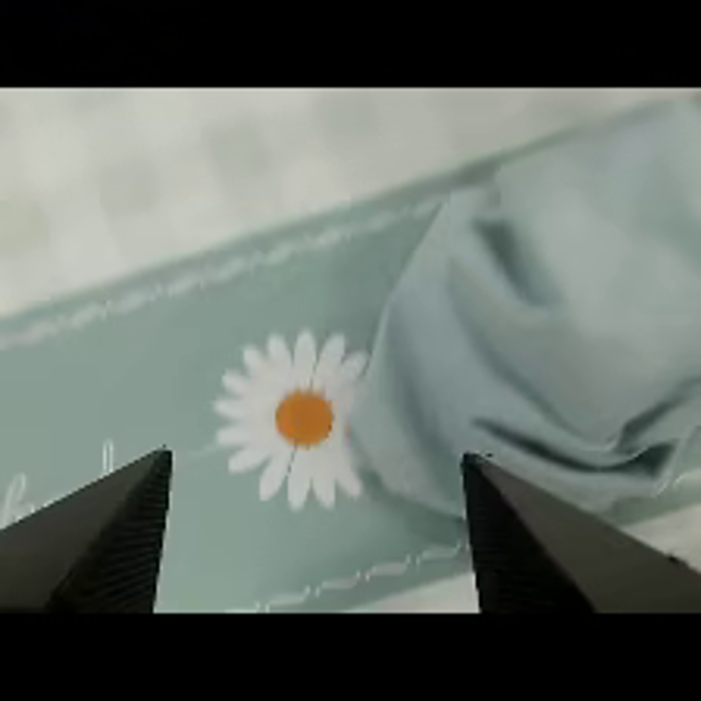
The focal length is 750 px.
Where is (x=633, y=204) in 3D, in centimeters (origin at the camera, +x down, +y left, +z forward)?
(-10.0, -19.4, 47.6)

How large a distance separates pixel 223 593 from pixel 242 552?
0.030 metres

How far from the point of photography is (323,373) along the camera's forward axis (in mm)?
496

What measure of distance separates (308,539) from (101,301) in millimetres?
210

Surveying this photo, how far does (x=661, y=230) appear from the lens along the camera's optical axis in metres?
0.473

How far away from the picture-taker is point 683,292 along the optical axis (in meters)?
0.472

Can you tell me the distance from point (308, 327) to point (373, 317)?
44 mm

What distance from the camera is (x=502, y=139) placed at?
1.622ft

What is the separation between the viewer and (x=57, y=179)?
503mm

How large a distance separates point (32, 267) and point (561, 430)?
1.198 feet

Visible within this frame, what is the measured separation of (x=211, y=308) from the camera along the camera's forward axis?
49.9 cm

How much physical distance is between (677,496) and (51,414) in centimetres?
41.7

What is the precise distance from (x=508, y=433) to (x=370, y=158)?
0.203m

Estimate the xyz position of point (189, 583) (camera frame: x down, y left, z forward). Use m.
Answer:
(0.148, 0.092, 0.502)

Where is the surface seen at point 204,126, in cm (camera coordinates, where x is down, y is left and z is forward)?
(-15.7, 8.1, 50.1)

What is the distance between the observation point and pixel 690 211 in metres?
0.470

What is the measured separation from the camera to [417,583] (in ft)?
1.619

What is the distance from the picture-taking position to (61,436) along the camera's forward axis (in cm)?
50.4
